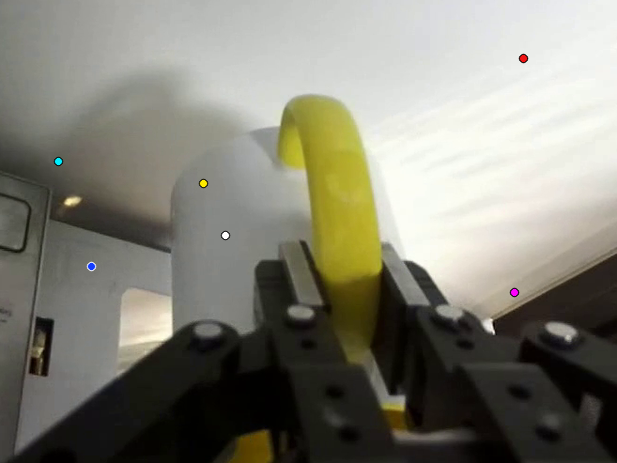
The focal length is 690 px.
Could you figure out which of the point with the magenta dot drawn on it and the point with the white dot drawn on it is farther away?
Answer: the point with the magenta dot drawn on it
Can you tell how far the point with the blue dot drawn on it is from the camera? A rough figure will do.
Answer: approx. 0.33 m
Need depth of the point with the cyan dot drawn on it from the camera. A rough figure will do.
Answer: approx. 0.32 m
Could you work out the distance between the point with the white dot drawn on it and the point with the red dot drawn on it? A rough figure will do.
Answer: approx. 0.17 m
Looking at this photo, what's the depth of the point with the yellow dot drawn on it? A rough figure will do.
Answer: approx. 0.21 m
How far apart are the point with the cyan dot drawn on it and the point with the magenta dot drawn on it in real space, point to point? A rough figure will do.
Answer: approx. 0.32 m
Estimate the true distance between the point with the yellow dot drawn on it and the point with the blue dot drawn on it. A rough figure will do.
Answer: approx. 0.14 m
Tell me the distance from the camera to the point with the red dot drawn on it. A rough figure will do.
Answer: approx. 0.30 m
